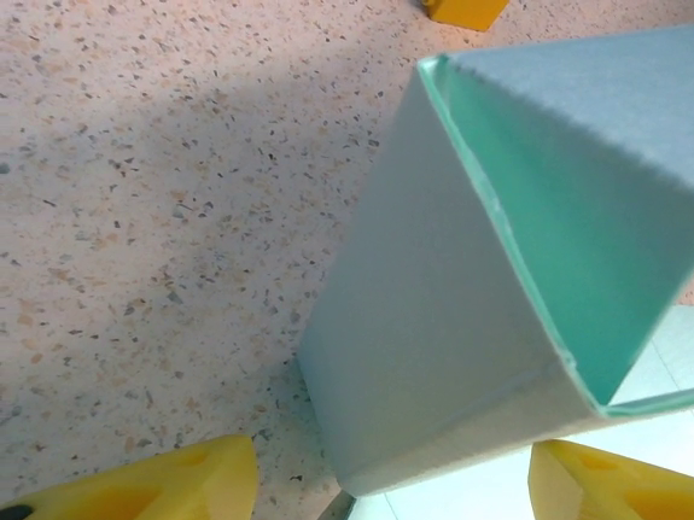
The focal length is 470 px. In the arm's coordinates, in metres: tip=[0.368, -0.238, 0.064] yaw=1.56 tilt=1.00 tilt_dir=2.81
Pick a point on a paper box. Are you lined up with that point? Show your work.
Paper box: at (441, 315)
Spot straight below the gripper: (392, 461)
Offset right in the image ≈ -0.006 m, after correcting for the viewing angle (in raw pixels, the point is right of the landing spot)
Offset up in the image ≈ 0.019 m
Image right, in the arm's axes = (cos(yaw), sin(yaw)) = (cos(1.56), sin(1.56)) = (0.011, 1.000)
Image up, in the arm's axes = (-sin(yaw), cos(yaw)) = (-1.000, 0.011)
Move = offset right × image right + offset up × image up = -0.006 × (0.011, 1.000) + 0.019 × (-1.000, 0.011) = (-0.019, -0.006) m
New position = tip + move = (0.368, -0.238) + (-0.019, -0.006) = (0.349, -0.244) m
Length of the move = √((-0.019)² + (-0.006)²) = 0.01992 m
Lined up (within 0.02 m)? 0.01992 < 0.02, so yes
